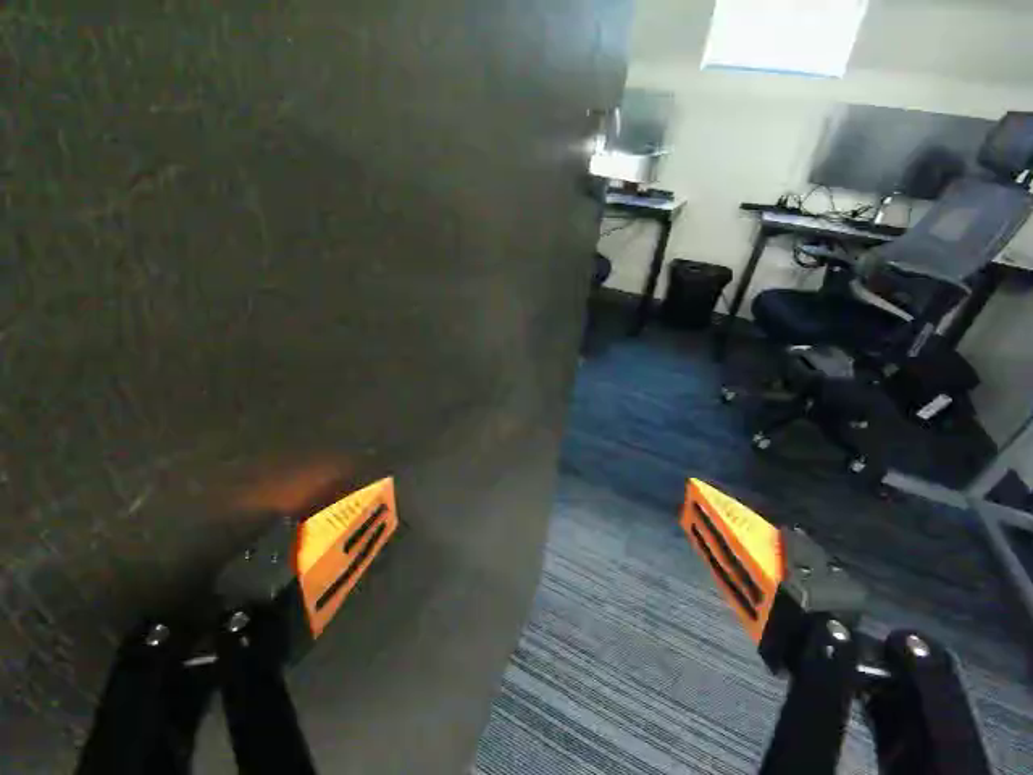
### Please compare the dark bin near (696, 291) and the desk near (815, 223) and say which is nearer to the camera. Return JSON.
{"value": "desk"}

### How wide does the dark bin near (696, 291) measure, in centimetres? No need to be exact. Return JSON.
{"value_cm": 33}

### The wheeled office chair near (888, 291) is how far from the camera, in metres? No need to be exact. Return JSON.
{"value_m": 1.44}

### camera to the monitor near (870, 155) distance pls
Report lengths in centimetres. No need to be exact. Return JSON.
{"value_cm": 193}

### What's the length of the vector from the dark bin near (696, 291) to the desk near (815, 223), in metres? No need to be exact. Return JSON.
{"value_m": 0.71}

